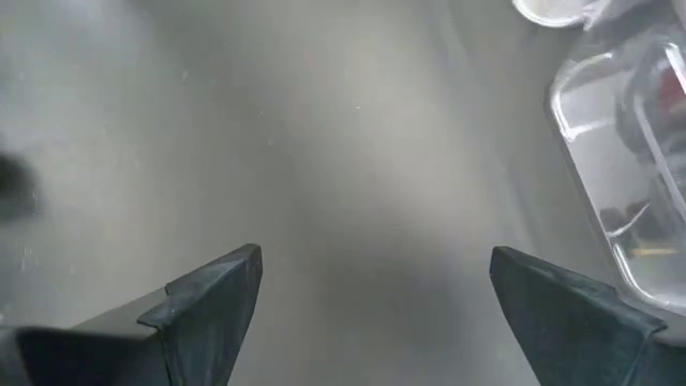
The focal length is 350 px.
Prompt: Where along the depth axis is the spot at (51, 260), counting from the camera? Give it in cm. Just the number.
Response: 24.5

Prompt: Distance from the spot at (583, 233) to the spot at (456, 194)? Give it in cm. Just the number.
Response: 7.1

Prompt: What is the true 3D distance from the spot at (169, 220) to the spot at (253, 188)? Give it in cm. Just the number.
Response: 6.2

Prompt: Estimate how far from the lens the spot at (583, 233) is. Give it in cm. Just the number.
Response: 18.9

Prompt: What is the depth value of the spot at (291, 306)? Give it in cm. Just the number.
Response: 21.2

